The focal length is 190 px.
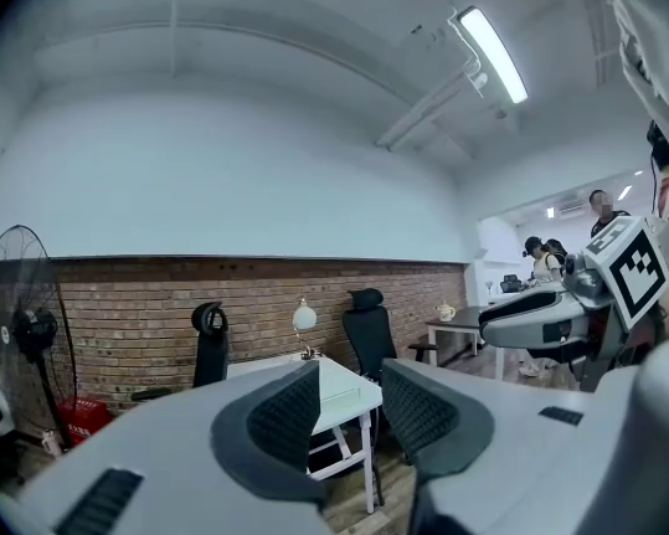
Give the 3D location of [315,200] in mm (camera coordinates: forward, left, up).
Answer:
(1383, 145, 510)

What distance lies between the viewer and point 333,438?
1.896ft

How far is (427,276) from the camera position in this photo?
2.10 m

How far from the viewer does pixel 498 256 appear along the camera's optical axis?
3264 millimetres

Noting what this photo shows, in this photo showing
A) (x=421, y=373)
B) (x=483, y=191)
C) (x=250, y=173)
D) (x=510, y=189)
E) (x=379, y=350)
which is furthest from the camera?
(x=483, y=191)

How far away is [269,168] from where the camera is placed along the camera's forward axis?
124.7 cm

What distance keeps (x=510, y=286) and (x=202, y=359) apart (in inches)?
194.44

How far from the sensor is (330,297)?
1.47 m

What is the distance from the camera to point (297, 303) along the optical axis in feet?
4.39

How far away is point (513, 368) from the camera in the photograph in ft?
4.89

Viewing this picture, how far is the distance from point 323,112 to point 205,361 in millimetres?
2223

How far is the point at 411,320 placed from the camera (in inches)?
73.01

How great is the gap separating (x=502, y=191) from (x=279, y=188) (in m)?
3.00

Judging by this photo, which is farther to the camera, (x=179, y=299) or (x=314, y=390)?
(x=179, y=299)

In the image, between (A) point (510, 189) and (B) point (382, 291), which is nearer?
(B) point (382, 291)

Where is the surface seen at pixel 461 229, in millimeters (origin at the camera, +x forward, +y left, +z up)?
(2480, -1934, 609)

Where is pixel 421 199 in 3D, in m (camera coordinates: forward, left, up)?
(2.063, -1.045, 0.843)

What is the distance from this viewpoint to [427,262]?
1985 mm

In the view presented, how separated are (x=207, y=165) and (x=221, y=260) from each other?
25.13 inches

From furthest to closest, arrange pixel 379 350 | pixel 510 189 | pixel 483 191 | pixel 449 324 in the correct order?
pixel 483 191 > pixel 510 189 > pixel 449 324 > pixel 379 350

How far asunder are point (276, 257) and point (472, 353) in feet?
9.43

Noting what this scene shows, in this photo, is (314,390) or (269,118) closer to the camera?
(314,390)

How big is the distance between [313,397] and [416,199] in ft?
7.63
